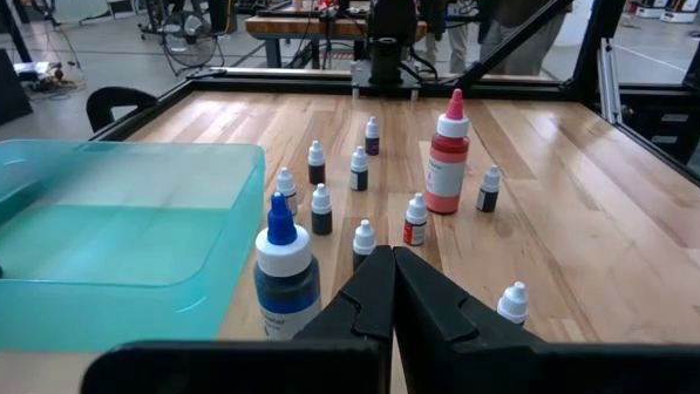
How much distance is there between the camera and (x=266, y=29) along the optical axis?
1.64 m

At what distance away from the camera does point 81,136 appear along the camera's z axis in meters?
2.37

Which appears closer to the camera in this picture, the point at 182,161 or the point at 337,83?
the point at 182,161

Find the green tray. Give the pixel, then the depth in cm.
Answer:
(114,239), 34.7 cm

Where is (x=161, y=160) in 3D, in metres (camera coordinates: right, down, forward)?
(-0.181, -0.035, 0.370)

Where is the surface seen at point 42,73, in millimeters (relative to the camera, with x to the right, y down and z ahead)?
(-2561, -1032, 3238)

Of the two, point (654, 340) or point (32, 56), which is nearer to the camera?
point (654, 340)

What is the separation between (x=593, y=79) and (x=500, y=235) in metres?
0.50

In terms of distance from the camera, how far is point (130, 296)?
0.692 ft

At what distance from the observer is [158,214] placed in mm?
381

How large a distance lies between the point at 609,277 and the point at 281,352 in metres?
0.35

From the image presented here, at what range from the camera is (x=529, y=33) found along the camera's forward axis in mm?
650

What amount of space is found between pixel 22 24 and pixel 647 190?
17.865ft

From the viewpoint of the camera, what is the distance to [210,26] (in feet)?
12.58

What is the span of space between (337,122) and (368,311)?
1.805ft

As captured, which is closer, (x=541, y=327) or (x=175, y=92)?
(x=541, y=327)

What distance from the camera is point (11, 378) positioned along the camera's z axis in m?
0.23

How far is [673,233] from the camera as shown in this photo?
0.35 metres
